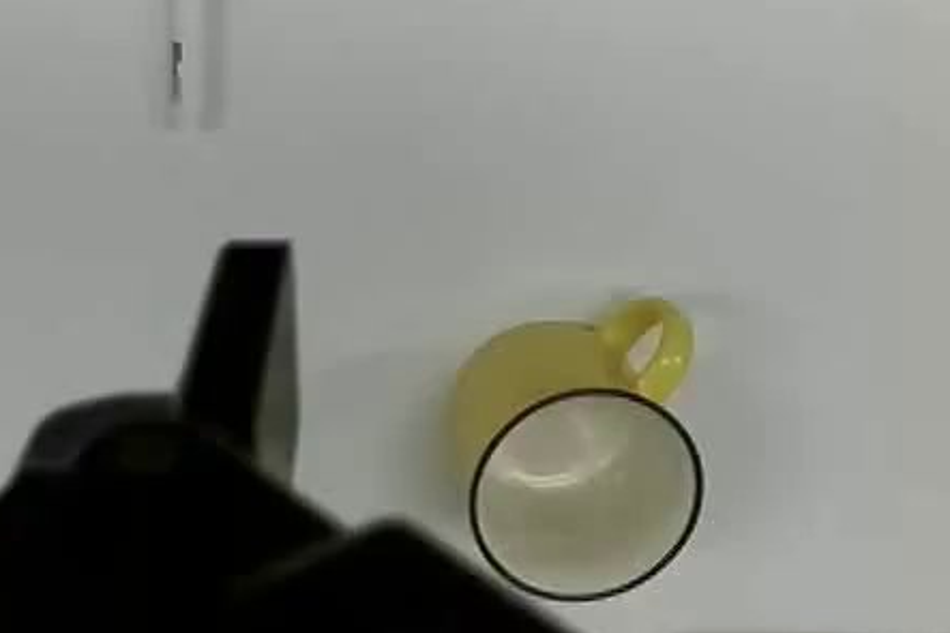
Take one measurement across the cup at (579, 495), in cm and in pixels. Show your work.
Physical size: about 11.6 cm
Edge pixels: (568, 323), (586, 597)
Size in pixels = sqrt((586 - 568)^2 + (597 - 323)^2) = 275 px
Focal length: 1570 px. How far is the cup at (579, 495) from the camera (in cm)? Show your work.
Depth = focal length * physical size / size in pixels = 1570 * 11.6 / 275 = 66.2 cm
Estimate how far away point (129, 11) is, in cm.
64.3
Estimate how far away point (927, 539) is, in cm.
76.2
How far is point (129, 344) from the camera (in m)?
0.682
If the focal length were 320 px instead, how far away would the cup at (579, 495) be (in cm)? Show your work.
Depth = focal length * physical size / size in pixels = 320 * 11.6 / 275 = 13.5 cm
